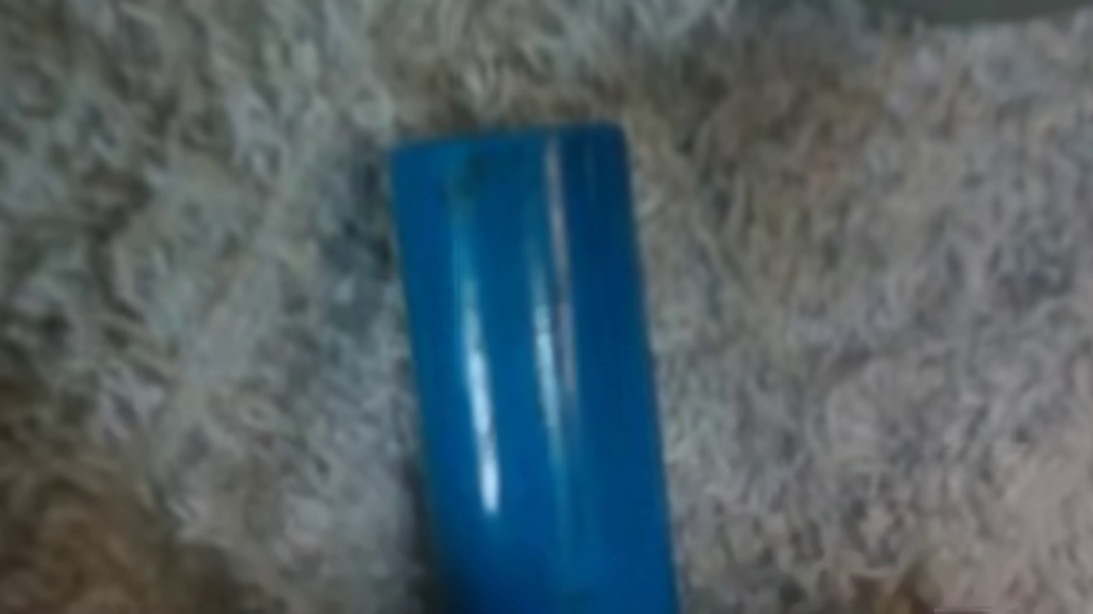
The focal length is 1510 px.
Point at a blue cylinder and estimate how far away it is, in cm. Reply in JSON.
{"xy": [515, 219], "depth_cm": 10.7}
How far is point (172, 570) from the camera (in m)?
0.122
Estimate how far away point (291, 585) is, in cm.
12.3
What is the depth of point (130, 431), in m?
0.122
